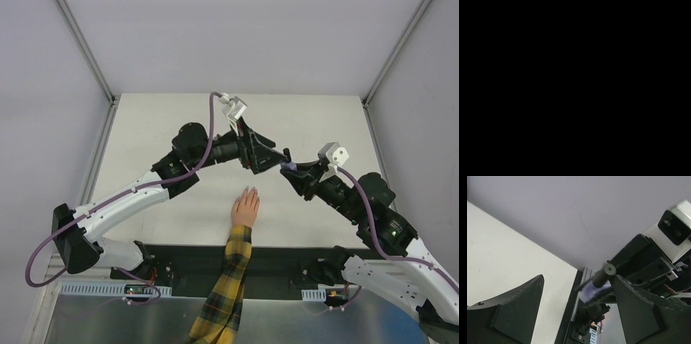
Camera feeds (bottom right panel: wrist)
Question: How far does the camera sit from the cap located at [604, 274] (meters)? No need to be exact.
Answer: 0.15 meters

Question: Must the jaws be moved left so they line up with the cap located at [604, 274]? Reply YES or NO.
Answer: NO

